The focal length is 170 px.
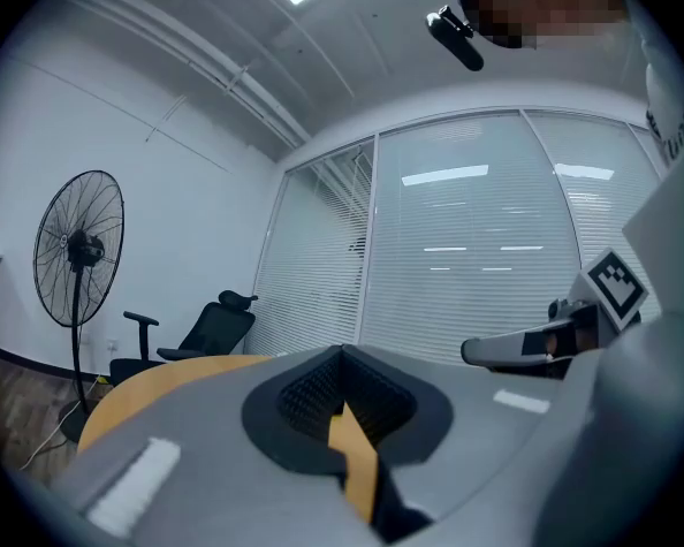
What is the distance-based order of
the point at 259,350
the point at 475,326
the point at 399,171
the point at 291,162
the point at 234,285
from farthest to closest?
1. the point at 291,162
2. the point at 234,285
3. the point at 259,350
4. the point at 399,171
5. the point at 475,326

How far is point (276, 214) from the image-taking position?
1653 millimetres

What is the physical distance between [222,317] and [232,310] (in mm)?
86

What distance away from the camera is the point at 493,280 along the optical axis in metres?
0.642

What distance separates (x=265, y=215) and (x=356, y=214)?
110.0 centimetres

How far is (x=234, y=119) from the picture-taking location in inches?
51.25

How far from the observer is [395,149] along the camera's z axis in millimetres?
1060

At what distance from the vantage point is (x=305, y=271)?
1238mm

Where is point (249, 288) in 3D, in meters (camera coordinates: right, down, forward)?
(-0.916, 0.158, 1.596)

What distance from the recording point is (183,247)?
1.120 m

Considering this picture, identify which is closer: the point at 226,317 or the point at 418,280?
the point at 418,280

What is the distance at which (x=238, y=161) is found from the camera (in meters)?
1.460

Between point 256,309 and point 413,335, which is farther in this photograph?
point 256,309

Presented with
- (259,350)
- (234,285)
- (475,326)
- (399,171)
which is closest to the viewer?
(475,326)

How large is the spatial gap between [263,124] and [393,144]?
1755mm

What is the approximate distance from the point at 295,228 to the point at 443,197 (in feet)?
3.754

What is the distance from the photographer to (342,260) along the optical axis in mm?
1087

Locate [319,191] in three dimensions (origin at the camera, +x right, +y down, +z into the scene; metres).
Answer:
(-0.194, -0.705, 1.387)

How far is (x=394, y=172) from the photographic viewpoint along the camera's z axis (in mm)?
1028

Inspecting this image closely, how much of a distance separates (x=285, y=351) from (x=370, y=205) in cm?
116.5

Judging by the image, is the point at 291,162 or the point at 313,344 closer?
the point at 313,344

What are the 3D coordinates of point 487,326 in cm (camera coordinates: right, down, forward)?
(63.2, 24.1, 61.7)

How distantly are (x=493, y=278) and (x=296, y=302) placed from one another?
3.855 feet
